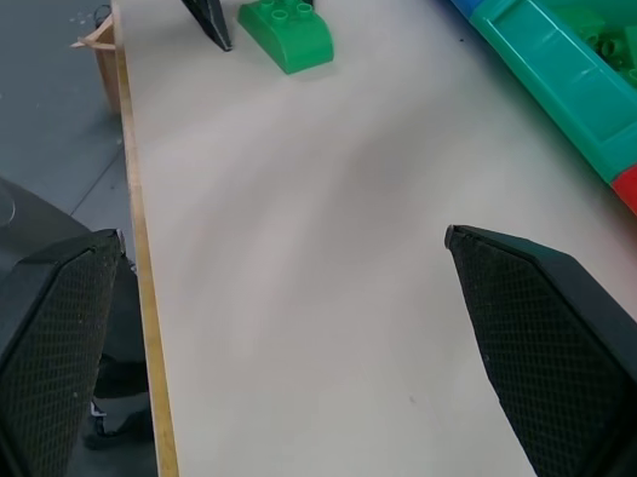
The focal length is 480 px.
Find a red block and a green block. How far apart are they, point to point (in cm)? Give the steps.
Red block: pixel (636, 187), depth ~ 17.9 cm
Green block: pixel (283, 23), depth ~ 25.9 cm
Difference across the image ~ 16.0 cm
Depth difference = 25.9 - 17.9 = 8.0 cm
Total distance = sqrt(difference across the image**2 + depth difference**2) = sqrt(16.0**2 + 8.0**2) = 17.9 cm
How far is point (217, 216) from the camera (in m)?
0.204
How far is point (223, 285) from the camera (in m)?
0.184
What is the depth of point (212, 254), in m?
0.192
